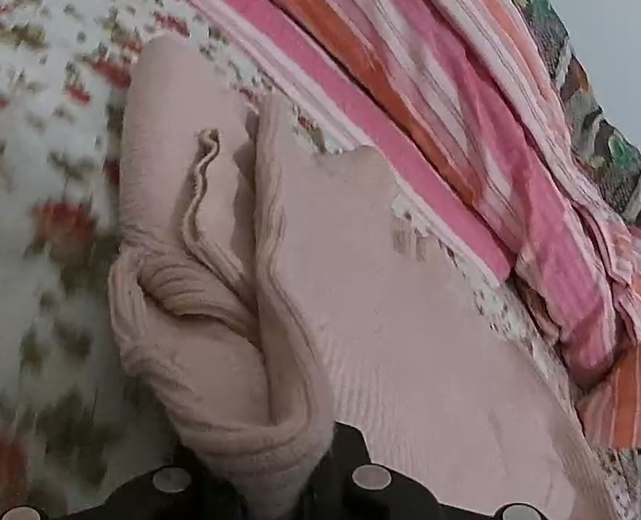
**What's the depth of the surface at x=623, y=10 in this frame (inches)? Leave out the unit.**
23.5

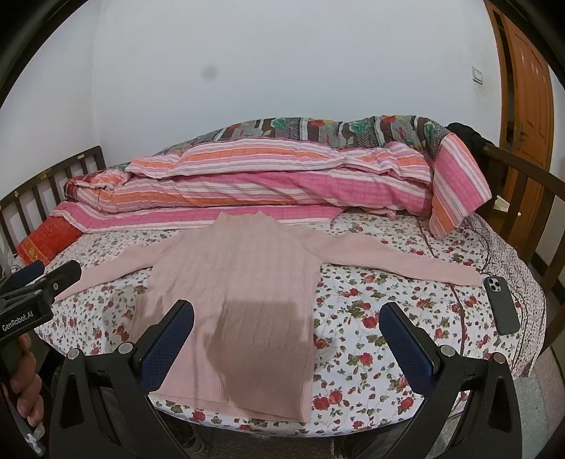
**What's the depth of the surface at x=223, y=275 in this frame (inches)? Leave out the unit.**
16.5

